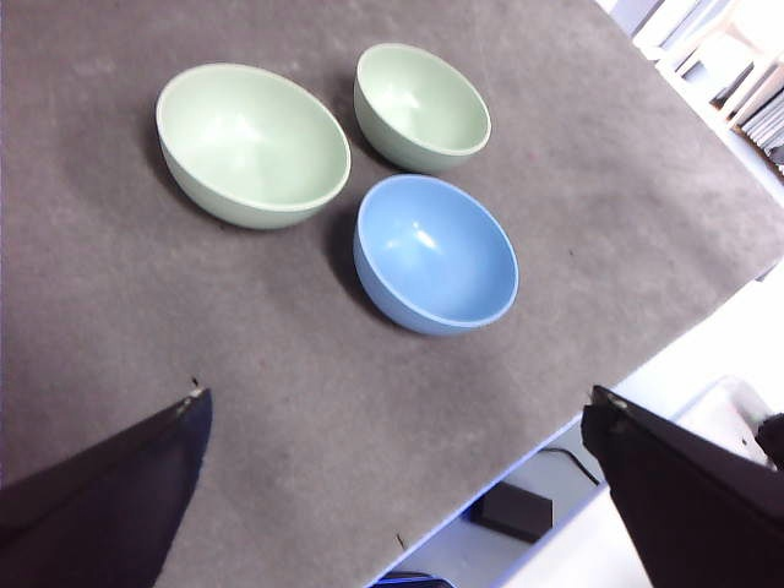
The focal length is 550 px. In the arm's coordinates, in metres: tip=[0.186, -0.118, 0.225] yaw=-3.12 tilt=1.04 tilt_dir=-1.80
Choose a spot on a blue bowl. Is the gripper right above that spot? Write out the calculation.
Blue bowl: pixel (434, 257)
Where the gripper would land: (240, 575)
Error right in the image ≈ 0.120 m
Error up in the image ≈ 0.252 m
Image right, in the arm's axes = (cos(yaw), sin(yaw)) = (cos(-3.12), sin(-3.12)) = (-1.000, -0.022)
Image up, in the arm's axes = (-sin(yaw), cos(yaw)) = (0.022, -1.000)
Move = error right × image right + error up × image up = 0.120 × (-1.000, -0.022) + 0.252 × (0.022, -1.000) = (-0.114, -0.255) m
Target = tip + move = (0.186, -0.118) + (-0.114, -0.255) = (0.072, -0.373) m
Distance to move = √((-0.114)² + (-0.255)²) = 0.279 m
Lined up (within 0.02 m)? 0.279 ≥ 0.02, so no
